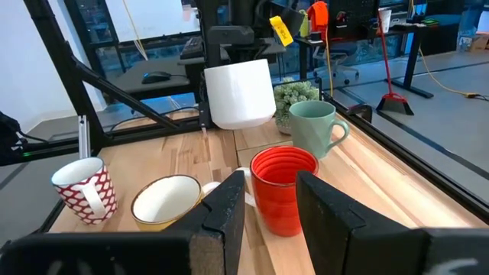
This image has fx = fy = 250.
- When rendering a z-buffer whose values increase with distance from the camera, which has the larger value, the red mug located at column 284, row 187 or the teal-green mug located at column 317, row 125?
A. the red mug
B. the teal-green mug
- B
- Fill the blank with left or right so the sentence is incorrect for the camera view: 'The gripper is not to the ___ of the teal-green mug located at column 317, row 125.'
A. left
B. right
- A
